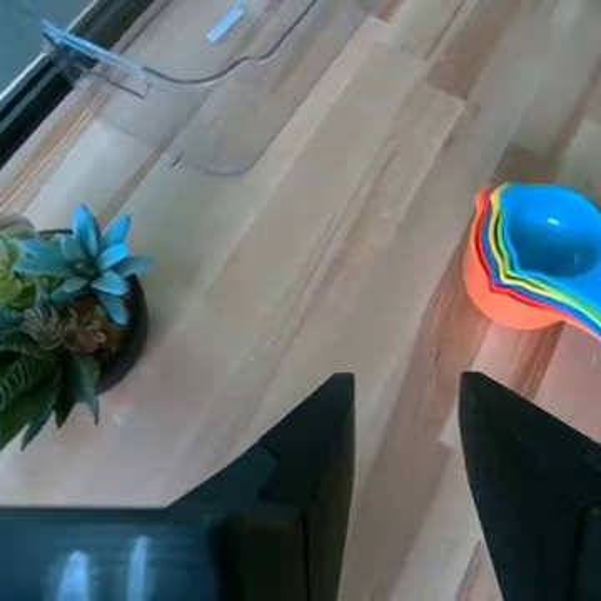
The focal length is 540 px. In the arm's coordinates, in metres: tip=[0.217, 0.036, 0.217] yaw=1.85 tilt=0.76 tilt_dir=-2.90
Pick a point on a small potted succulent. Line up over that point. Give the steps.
Small potted succulent: at (29, 318)
Spot straight below the gripper: (370, 491)
Error right in the picture ≈ -0.158 m
Error up in the picture ≈ 0.064 m
Picture right, in the arm's axes = (cos(yaw), sin(yaw)) = (cos(1.85), sin(1.85)) = (-0.276, 0.961)
Picture up, in the arm's axes = (-sin(yaw), cos(yaw)) = (-0.961, -0.276)
Move = error right × picture right + error up × picture up = -0.158 × (-0.276, 0.961) + 0.064 × (-0.961, -0.276) = (-0.018, -0.170) m
Goal = tip + move = (0.217, 0.036) + (-0.018, -0.170) = (0.199, -0.134) m
Length of the move = √((-0.018)² + (-0.170)²) = 0.171 m
Already lined up (within 0.02 m)? 0.171 ≥ 0.02, so no
